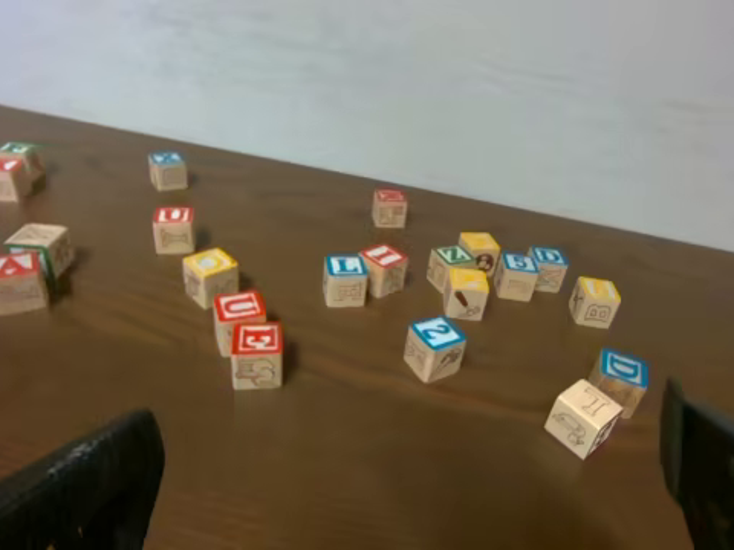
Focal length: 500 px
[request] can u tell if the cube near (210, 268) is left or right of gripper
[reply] The cube near (210, 268) lies to the gripper's left.
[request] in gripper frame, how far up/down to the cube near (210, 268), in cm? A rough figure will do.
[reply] The gripper's vertical error to the cube near (210, 268), expressed in its own frame, is 8 centimetres down.
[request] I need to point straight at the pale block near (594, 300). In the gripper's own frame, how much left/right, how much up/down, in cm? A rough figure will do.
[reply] The sideways and vertical offset from the gripper's axis to the pale block near (594, 300) is 15 centimetres right and 12 centimetres down.
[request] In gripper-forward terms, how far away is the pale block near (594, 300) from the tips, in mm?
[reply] The pale block near (594, 300) lies ahead of the gripper tips, along the gripper axis, by 295 millimetres.
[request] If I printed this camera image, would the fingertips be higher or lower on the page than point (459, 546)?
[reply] The fingertips are higher in the camera image.
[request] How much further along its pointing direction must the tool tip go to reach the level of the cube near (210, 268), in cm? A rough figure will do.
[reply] Only counting the approach direction, the cube near (210, 268) is forward of the fingertip plane by 26 centimetres.
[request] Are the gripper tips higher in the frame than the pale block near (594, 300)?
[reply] No.
